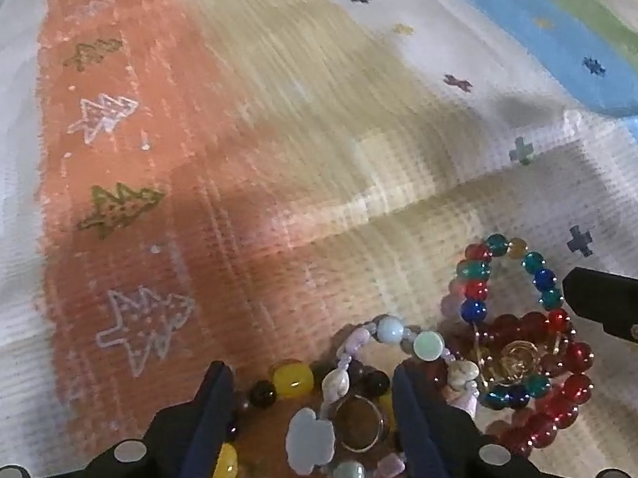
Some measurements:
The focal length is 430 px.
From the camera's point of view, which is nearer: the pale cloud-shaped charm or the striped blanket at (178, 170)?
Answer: Going with the pale cloud-shaped charm.
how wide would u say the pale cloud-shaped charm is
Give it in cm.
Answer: Somewhere near 1.6 centimeters.
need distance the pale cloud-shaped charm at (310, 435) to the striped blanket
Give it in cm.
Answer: Looks like 12.9 centimeters.
